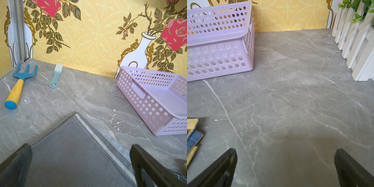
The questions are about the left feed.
[request] State the distance between the gripper fingertips and the lilac basket near (171,123). I need it in centimeters.
[reply] 26.7 centimetres.
